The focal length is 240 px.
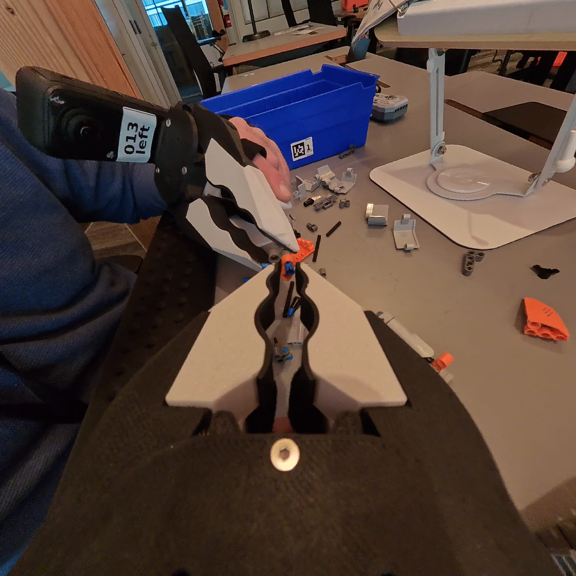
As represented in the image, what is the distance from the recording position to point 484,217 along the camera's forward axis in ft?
0.934

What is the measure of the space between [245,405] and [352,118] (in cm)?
49.1

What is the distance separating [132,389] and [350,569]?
6.1cm

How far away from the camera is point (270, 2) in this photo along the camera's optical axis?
16.078 ft

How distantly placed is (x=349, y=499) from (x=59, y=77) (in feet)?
0.764

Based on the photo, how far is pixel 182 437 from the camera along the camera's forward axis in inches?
2.19

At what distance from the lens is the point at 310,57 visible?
4.423ft

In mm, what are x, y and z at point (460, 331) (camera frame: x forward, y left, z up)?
(208, -149, -38)

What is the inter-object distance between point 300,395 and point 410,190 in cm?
31.6

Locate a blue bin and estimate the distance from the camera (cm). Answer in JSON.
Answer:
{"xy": [311, 106], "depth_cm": 38.0}

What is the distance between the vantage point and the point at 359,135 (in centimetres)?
44.6

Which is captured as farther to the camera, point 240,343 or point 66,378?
point 66,378

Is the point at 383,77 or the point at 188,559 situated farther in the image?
the point at 383,77

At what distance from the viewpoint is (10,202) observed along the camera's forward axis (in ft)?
0.713

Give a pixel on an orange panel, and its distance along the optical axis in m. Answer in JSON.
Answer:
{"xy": [544, 321], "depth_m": 0.186}

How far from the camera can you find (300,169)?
45.0cm

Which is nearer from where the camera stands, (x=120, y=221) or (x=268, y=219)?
(x=268, y=219)

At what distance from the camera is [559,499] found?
0.137m

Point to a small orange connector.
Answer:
(285, 270)

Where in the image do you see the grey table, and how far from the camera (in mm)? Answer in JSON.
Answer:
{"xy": [405, 296], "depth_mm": 239}

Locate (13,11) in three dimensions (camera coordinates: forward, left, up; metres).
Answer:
(0.416, 0.472, 0.477)
